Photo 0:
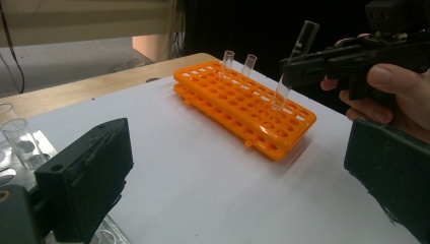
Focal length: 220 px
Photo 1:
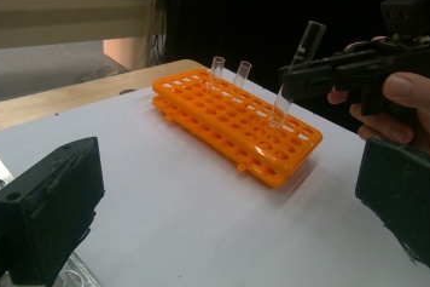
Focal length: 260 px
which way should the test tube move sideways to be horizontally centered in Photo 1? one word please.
Left
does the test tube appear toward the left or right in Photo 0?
Right
